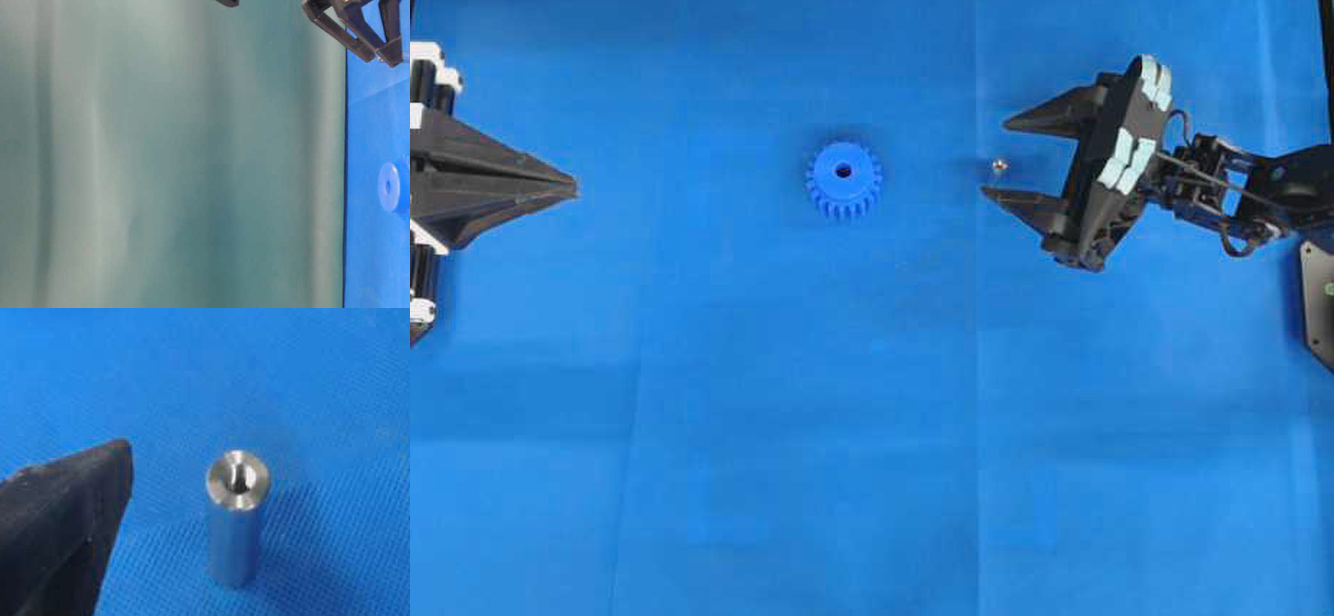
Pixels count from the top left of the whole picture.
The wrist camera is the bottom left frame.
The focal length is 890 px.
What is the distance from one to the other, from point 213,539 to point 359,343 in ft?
0.26

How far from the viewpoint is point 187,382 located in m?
0.23

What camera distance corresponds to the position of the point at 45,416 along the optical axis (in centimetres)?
22.2

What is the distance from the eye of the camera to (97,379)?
227mm

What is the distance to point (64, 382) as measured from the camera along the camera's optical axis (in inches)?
8.93

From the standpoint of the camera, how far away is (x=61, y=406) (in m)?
0.22

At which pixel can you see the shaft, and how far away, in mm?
(234, 517), 164 mm

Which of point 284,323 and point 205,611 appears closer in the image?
point 205,611

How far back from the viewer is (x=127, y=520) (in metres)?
0.21

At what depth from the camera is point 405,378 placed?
22.7cm

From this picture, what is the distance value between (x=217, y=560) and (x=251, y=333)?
72mm

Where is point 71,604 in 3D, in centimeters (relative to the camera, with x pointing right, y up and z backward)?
(-2.0, -2.2, -13.9)

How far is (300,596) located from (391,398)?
5.8 cm

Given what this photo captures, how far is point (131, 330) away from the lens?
0.23 m

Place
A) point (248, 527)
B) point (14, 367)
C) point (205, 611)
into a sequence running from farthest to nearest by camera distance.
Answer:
point (14, 367) → point (205, 611) → point (248, 527)

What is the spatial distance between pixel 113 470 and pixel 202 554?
6.1 centimetres

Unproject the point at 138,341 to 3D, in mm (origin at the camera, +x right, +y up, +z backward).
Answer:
(-17, 31, -232)

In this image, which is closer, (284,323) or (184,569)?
(184,569)
